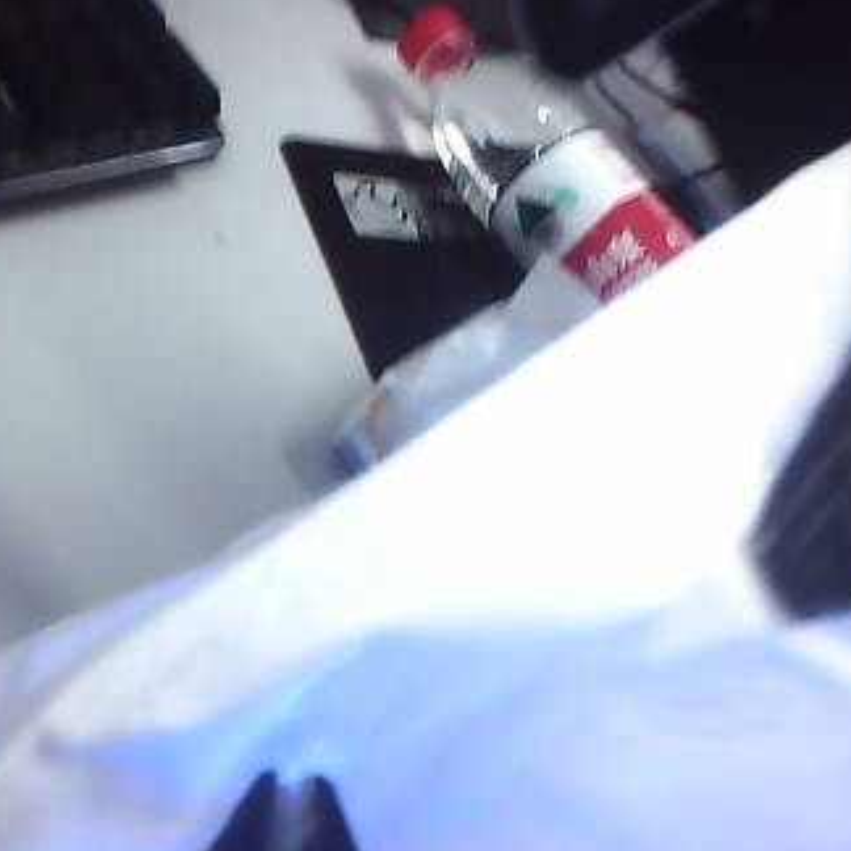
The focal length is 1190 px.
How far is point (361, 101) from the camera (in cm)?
54.4
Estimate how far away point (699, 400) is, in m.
0.146
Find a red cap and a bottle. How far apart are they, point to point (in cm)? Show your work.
Red cap: at (434, 40), depth ≈ 52.3 cm
Bottle: at (534, 169), depth ≈ 49.0 cm
Gap in the image plane ≈ 7.3 cm
Depth gap = 52.3 - 49.0 = 3.3 cm
Total distance = √(gap in the image plane² + depth gap²) = √(7.3² + 3.3²) = 8.0 cm
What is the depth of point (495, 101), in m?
0.573
